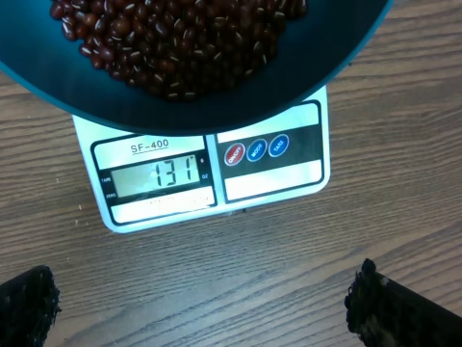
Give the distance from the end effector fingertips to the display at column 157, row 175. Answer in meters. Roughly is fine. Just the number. 0.11
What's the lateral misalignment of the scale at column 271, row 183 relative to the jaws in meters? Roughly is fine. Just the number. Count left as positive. -0.04
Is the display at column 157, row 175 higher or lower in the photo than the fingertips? higher
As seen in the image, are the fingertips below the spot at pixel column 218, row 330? no
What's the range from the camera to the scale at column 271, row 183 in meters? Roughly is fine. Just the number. 0.21
